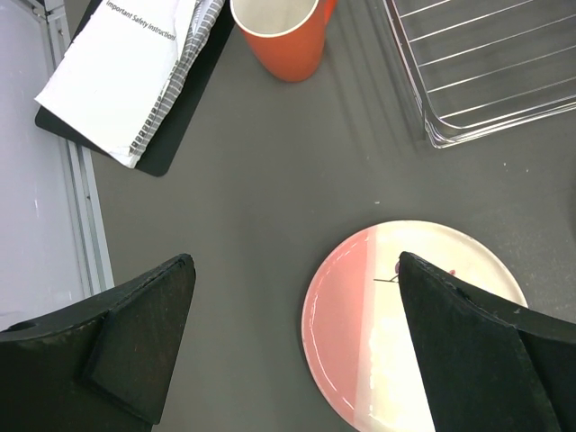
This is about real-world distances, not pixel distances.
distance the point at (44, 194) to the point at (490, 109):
54.4 centimeters.
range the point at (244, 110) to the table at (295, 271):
19.5 centimeters.
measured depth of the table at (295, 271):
37.2 centimeters.
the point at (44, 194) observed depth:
45.7 centimeters.
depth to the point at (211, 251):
39.3 centimeters.
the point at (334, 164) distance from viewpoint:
38.1 centimeters.
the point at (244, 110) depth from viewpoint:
41.0 centimeters.
